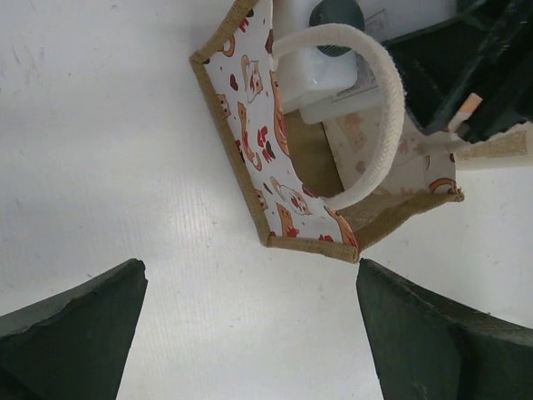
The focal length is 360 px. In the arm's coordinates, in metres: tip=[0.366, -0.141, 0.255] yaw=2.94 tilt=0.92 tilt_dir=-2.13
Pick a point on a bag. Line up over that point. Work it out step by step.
Bag: at (302, 210)
Going straight down, the gripper lands at: (159, 231)
Offset right in the image ≈ 0.091 m
Offset up in the image ≈ 0.022 m
Image right, in the arm's axes = (cos(yaw), sin(yaw)) = (cos(2.94), sin(2.94)) = (-0.980, 0.200)
Image up, in the arm's axes = (-sin(yaw), cos(yaw)) = (-0.200, -0.980)
Move = offset right × image right + offset up × image up = 0.091 × (-0.980, 0.200) + 0.022 × (-0.200, -0.980) = (-0.094, -0.003) m
Goal = tip + move = (0.366, -0.141) + (-0.094, -0.003) = (0.272, -0.144) m
Length of the move = √((-0.094)² + (-0.003)²) = 0.094 m
Lined up to begin with (within 0.02 m)? 0.094 ≥ 0.02, so no
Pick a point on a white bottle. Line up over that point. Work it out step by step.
White bottle: at (391, 18)
Going straight down, the gripper lands at: (159, 231)
Offset right in the image ≈ 0.120 m
Offset up in the image ≈ 0.150 m
Image right, in the arm's axes = (cos(yaw), sin(yaw)) = (cos(2.94), sin(2.94)) = (-0.980, 0.200)
Image up, in the arm's axes = (-sin(yaw), cos(yaw)) = (-0.200, -0.980)
Move = offset right × image right + offset up × image up = 0.120 × (-0.980, 0.200) + 0.150 × (-0.200, -0.980) = (-0.148, -0.123) m
Goal = tip + move = (0.366, -0.141) + (-0.148, -0.123) = (0.218, -0.264) m
Length of the move = √((-0.148)² + (-0.123)²) = 0.192 m
Lined up to begin with (within 0.02 m)? 0.192 ≥ 0.02, so no
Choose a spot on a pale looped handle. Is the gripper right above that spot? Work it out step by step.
Pale looped handle: at (343, 35)
Going straight down, the gripper lands at: (159, 231)
Offset right in the image ≈ 0.067 m
Offset up in the image ≈ 0.119 m
Image right, in the arm's axes = (cos(yaw), sin(yaw)) = (cos(2.94), sin(2.94)) = (-0.980, 0.200)
Image up, in the arm's axes = (-sin(yaw), cos(yaw)) = (-0.200, -0.980)
Move = offset right × image right + offset up × image up = 0.067 × (-0.980, 0.200) + 0.119 × (-0.200, -0.980) = (-0.089, -0.103) m
Goal = tip + move = (0.366, -0.141) + (-0.089, -0.103) = (0.277, -0.244) m
Length of the move = √((-0.089)² + (-0.103)²) = 0.136 m
Lined up (within 0.02 m)? 0.136 ≥ 0.02, so no
